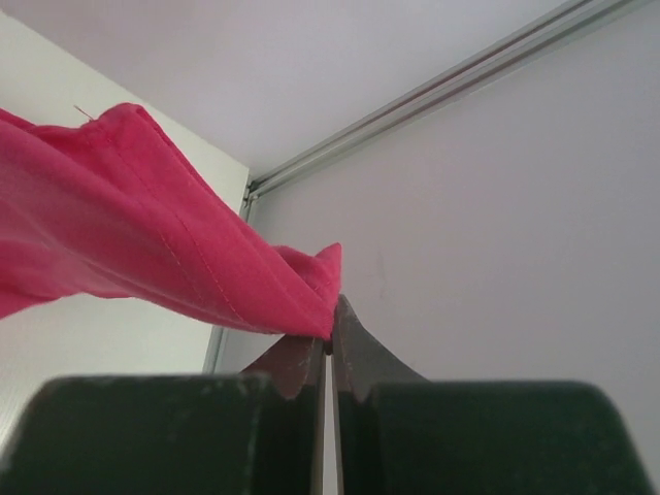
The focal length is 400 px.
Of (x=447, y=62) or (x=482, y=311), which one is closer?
(x=482, y=311)

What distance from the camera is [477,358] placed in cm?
38.8

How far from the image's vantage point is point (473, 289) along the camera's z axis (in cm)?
42.1

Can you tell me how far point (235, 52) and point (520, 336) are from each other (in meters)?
0.505

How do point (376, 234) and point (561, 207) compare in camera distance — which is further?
point (376, 234)

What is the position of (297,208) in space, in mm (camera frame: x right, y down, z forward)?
(-60, -79, 721)

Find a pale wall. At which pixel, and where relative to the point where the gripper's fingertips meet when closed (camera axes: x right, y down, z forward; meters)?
(496, 258), offset (0.173, -0.012, 0.267)

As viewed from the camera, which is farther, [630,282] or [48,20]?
[48,20]

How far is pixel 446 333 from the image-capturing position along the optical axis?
42.3 centimetres

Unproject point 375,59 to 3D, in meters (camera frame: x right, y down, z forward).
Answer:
(0.061, -0.264, 0.546)

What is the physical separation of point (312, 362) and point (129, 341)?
1.763ft

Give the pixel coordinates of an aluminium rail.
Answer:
(432, 96)

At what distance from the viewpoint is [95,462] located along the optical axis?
2.9 centimetres

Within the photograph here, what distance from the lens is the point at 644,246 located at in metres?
0.329

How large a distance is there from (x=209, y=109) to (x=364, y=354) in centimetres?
65.7

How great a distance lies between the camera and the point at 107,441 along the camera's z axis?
3.0cm

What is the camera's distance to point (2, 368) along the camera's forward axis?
0.435 meters

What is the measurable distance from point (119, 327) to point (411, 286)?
38.8cm

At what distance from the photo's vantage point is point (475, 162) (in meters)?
0.485
